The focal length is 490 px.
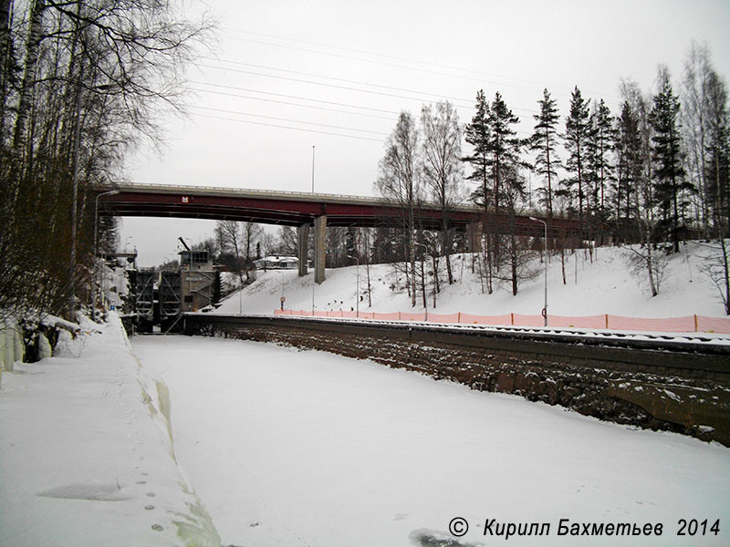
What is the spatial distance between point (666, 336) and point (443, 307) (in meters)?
26.6

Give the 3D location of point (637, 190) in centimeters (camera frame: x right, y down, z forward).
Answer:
(1563, -479, 2830)

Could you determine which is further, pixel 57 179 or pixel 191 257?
pixel 191 257

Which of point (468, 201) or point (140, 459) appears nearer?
point (140, 459)

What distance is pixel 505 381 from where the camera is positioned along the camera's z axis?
17.1m

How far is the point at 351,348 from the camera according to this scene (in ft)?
96.8

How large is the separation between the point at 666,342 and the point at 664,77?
979 inches

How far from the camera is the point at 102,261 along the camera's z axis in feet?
117

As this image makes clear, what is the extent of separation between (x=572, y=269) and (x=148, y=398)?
116ft

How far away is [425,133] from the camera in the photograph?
38.6 meters

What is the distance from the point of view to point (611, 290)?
99.8ft

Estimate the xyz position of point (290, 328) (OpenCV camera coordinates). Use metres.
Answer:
(-5.90, 4.38, 39.12)

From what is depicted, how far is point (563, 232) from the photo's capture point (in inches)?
1481

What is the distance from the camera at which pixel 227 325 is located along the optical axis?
176ft

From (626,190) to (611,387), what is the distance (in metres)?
30.4

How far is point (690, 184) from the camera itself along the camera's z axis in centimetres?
2950

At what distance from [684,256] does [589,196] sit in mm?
14338

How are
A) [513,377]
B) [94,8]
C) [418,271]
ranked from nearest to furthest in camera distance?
[94,8] < [513,377] < [418,271]

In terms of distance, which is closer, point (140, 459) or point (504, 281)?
point (140, 459)

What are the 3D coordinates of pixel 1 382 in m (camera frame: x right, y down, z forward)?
(-4.70, 1.41, 6.38)

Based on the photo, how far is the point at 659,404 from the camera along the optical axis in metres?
11.8

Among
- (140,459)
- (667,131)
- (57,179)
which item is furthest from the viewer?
(667,131)

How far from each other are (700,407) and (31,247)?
43.4ft
